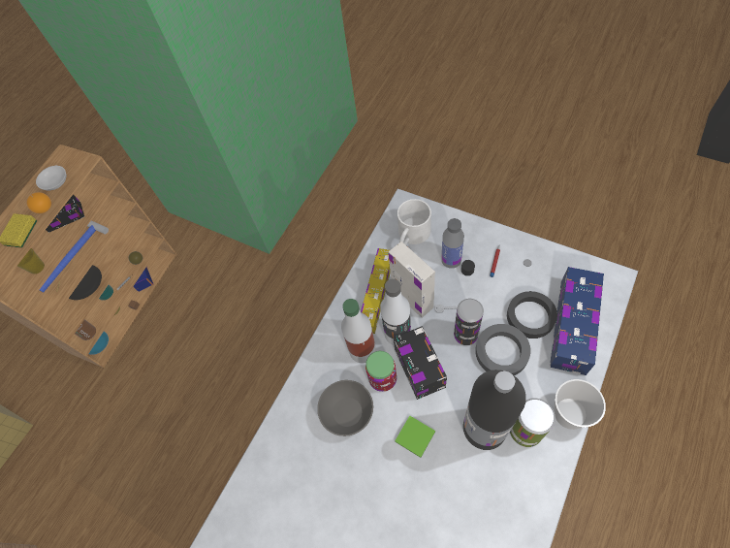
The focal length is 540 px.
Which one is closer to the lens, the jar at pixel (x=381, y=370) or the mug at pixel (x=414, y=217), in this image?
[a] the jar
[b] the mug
a
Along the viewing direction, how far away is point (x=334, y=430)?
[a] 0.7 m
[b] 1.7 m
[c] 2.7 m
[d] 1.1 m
d
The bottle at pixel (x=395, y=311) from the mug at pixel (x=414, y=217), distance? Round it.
0.4 m
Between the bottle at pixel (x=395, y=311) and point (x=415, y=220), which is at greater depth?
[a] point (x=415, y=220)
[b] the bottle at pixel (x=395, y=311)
a
